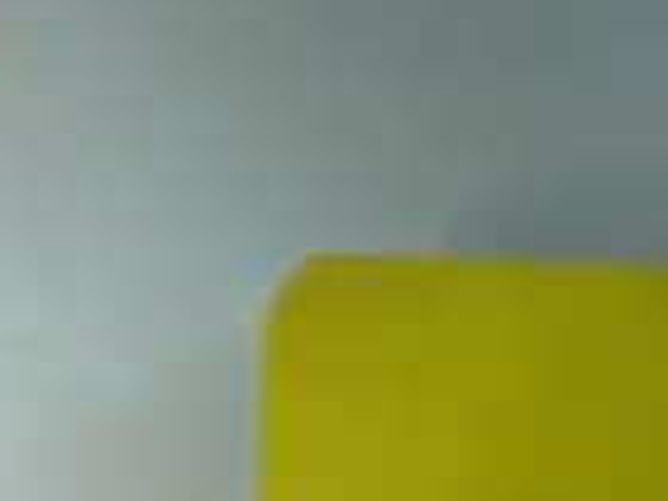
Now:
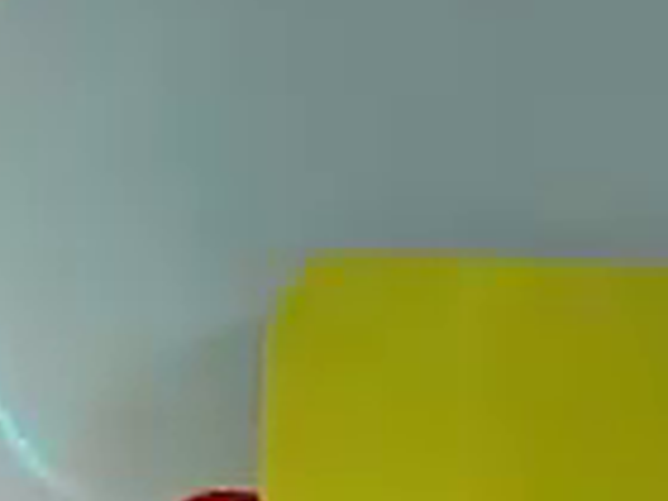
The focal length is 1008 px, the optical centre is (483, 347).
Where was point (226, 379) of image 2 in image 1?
[192, 427]
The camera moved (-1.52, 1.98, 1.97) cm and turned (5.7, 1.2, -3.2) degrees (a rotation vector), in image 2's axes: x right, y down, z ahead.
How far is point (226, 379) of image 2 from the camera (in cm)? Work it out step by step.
Match in image 1: (192, 427)
Lens distortion: too large to triangulate
Estimated depth ≈ 12.3 cm
